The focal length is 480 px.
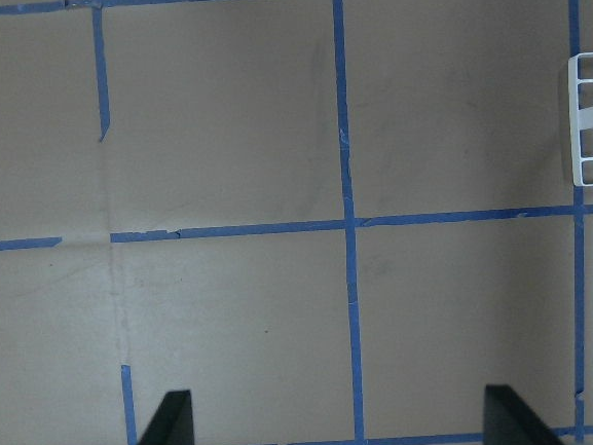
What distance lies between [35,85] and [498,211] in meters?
0.493

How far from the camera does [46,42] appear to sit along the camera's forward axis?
48.2 centimetres

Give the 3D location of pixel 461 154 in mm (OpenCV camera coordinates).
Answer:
(170, -70, 492)

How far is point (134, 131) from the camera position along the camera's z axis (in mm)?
491

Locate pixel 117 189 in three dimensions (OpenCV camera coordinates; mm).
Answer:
(-185, -34, 496)

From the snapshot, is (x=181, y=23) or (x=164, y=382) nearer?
(x=181, y=23)

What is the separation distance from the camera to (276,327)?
0.510 metres

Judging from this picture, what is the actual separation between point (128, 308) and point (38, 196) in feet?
0.490

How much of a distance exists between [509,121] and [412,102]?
0.101 m

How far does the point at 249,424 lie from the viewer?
51.9 centimetres

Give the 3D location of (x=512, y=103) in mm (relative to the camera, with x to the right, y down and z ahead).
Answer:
(220, -122, 487)

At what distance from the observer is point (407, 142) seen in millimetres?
491

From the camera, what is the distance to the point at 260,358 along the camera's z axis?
51.3 cm

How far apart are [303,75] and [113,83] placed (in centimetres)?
19.3

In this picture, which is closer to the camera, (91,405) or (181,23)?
(181,23)

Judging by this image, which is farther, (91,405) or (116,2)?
(91,405)

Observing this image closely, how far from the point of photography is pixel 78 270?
1.655ft

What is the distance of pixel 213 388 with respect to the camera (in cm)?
51.5

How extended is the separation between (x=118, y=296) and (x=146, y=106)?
0.201 metres

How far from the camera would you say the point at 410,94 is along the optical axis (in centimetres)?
48.6

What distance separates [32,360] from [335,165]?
386mm
